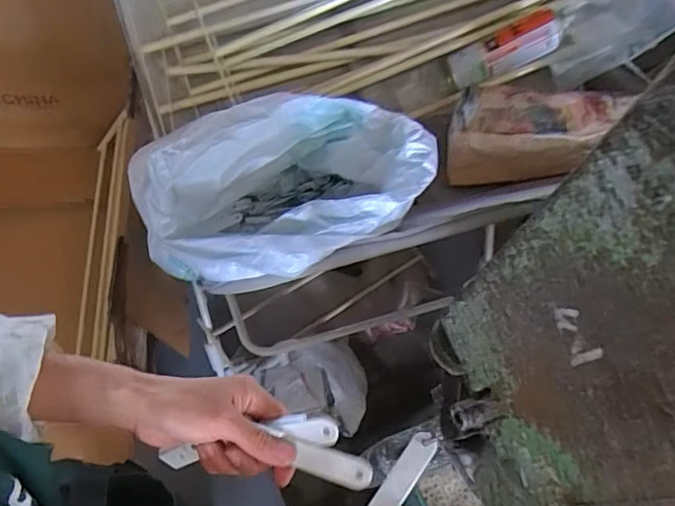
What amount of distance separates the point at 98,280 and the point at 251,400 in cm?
128.2

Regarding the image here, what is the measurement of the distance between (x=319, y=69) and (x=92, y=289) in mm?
965

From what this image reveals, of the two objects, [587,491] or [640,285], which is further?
[587,491]

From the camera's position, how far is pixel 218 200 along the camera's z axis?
67.5 cm

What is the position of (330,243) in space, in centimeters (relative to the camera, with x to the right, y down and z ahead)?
(-1.3, -0.7, 61.5)

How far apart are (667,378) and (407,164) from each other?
0.529 m

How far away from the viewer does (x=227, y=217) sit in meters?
0.742

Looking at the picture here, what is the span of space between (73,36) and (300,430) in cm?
123.9

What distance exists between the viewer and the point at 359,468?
0.349m

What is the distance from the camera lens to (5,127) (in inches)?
55.54

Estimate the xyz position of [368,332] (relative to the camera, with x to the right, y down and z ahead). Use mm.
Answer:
(74, 228, 1511)

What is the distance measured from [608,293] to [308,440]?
0.826 ft

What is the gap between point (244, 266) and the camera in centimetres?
59.8

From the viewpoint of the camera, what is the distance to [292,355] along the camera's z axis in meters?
1.088

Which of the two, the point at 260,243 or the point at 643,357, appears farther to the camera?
the point at 260,243

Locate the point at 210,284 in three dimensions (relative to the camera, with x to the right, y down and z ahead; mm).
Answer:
(-158, 40, 630)

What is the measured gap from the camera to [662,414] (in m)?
0.139

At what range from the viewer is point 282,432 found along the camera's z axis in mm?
353

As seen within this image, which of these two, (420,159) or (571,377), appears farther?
(420,159)

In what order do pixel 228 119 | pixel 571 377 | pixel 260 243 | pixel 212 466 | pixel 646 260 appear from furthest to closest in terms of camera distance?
pixel 228 119 → pixel 260 243 → pixel 212 466 → pixel 571 377 → pixel 646 260

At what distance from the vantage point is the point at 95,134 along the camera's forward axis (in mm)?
1478

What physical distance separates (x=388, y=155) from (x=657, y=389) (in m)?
0.559

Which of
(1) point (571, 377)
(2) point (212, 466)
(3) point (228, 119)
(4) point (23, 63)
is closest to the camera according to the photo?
(1) point (571, 377)
